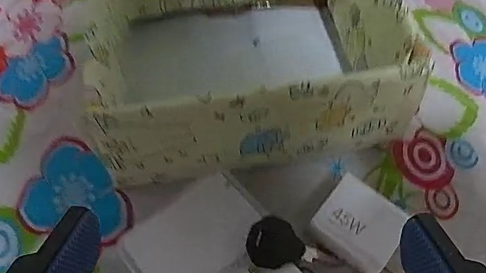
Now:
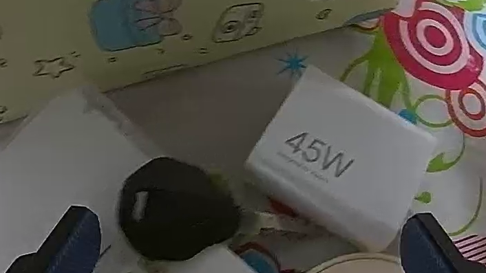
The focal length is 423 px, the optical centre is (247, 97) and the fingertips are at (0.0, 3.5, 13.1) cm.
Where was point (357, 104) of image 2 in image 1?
[371, 195]
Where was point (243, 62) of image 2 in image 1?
[308, 163]
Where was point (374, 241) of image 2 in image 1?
[372, 270]
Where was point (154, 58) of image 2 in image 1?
[262, 159]
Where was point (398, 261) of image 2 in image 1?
out of view
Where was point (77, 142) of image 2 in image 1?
[221, 203]
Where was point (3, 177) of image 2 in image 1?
[174, 222]
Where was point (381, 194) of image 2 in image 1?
[378, 246]
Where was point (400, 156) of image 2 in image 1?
[392, 227]
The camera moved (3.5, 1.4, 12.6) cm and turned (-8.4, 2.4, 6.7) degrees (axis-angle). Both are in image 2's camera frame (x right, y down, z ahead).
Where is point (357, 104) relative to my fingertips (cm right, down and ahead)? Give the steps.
In image 1: (371, 195)
Lens distortion: too large to triangulate
Estimated depth: about 14.7 cm
Right of the camera = (x - centre x) * depth / focal length = (357 - 247) * 14.7 / 423 = 3.8 cm
Down from the camera = (y - centre y) * depth / focal length = (104 - 97) * 14.7 / 423 = 0.2 cm
Offset = (right, down, depth) - fingertips = (3.8, 0.2, 14.7) - (0.0, 3.5, 13.1) = (3.8, -3.3, 1.6) cm
Between the fingers? no
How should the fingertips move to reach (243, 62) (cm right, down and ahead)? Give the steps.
In image 1: (308, 163)
Lens distortion: small
Corrected for the turn = (308, 163) rotated by (8.4, -2.4, -6.7) degrees = (293, 94)
Parallax in x = 293 - 243 = 50 px
Pixels from centre = 293 - 247 = 46 px
Depth = (focal length * move right - pixels from centre * move ahead) / parallax = (423 * 3.5 - 46 * 12.6) / 50 = (1480.5 - 579.6) / 50 = 900.9 / 50 = 18.0 cm
Right of the camera = (x - centre x) * depth / focal length = (243 - 247) * 18.0 / 423 = -0.2 cm
Down from the camera = (y - centre y) * depth / focal length = (62 - 97) * 18.0 / 423 = -1.5 cm
Offset = (right, down, depth) - fingertips = (-0.2, -1.5, 18.0) - (0.0, 3.5, 13.1) = (-0.2, -5.0, 4.9) cm
Between the fingers? no
